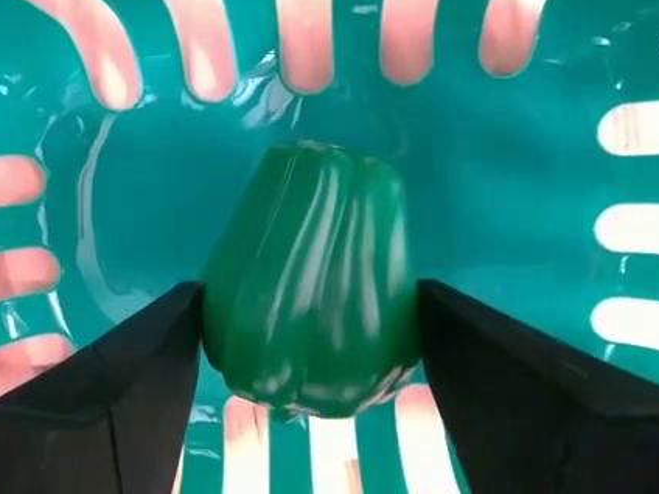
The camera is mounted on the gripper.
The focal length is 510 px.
Give me the width of the bumpy skin, please. (in cm) Just the number.
4.1
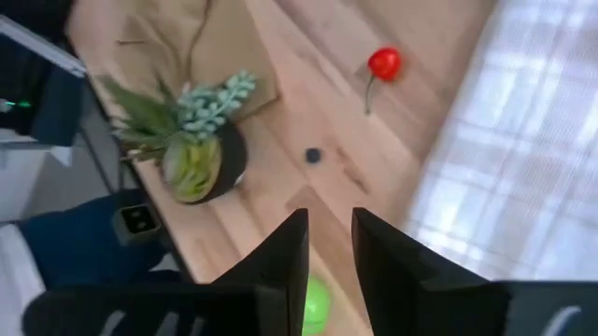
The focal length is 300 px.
Give me the width of the red cherry seen at [385, 60], please. (in cm) Just the number.
2.4
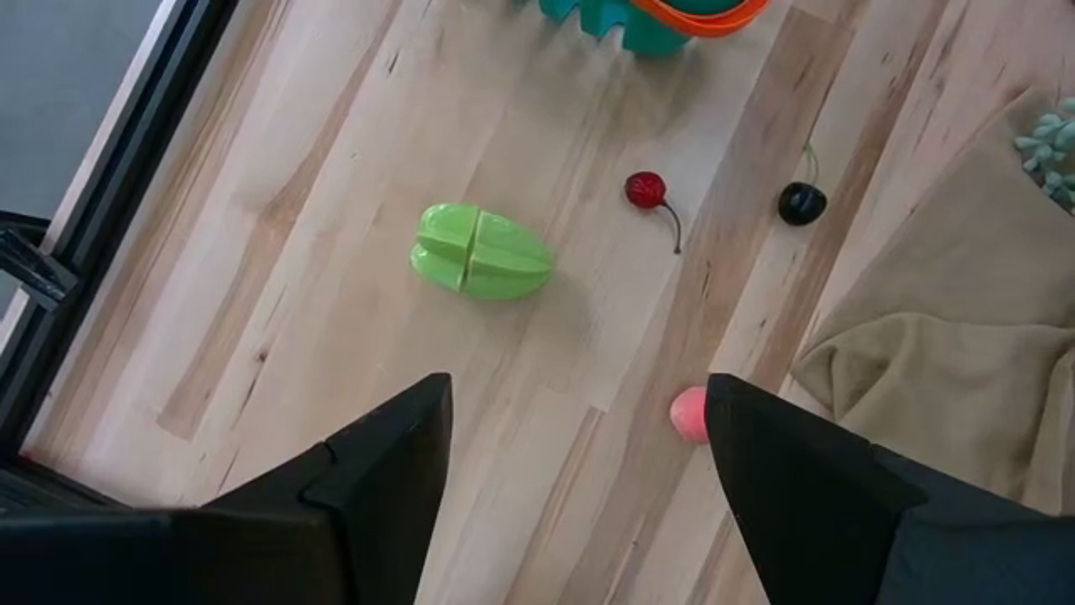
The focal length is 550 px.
Give me the width of the light green ridged fruit, please. (in cm) Just the number.
4.5
